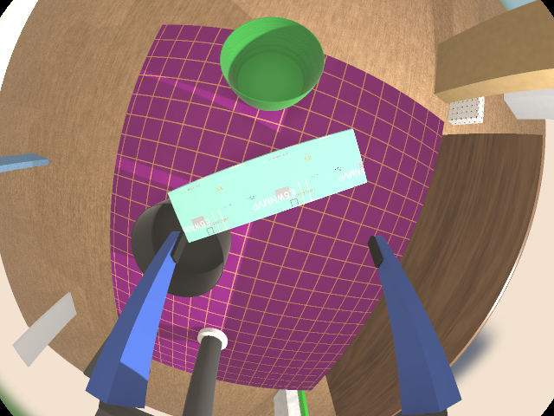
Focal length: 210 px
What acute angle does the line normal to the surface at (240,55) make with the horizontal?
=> Approximately 9°.
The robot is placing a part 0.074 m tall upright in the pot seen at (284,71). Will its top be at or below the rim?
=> Yes.
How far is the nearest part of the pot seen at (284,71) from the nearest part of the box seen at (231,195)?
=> Approximately 0.070 m.
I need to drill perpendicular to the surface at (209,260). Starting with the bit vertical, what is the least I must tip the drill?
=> Approximately 0°.
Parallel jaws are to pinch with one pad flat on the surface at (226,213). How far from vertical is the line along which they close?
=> Approximately 0°.
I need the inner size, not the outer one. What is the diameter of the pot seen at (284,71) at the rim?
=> Approximately 0.161 m.
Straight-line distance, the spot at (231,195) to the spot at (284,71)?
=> Approximately 0.338 m.
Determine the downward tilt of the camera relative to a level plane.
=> Approximately 76°.
